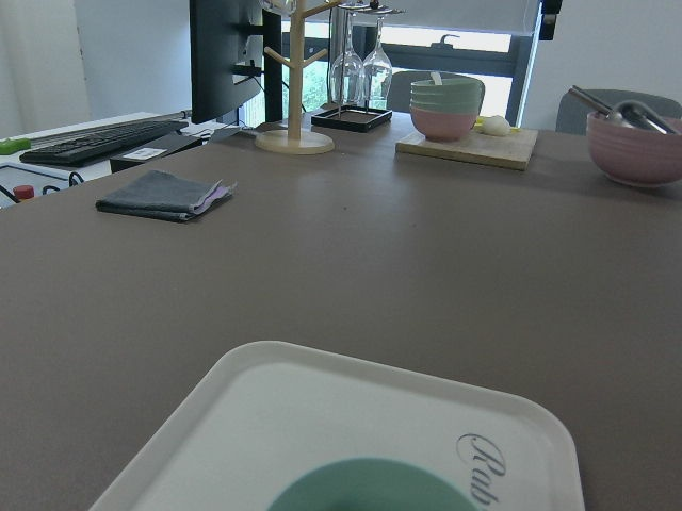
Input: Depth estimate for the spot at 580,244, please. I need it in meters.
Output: 0.56
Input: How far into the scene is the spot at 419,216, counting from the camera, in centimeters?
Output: 62
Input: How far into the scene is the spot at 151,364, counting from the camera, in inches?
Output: 13
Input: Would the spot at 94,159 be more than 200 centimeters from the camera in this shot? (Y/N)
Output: N
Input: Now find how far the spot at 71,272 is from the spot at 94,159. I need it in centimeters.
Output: 73
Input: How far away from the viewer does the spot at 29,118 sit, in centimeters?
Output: 212
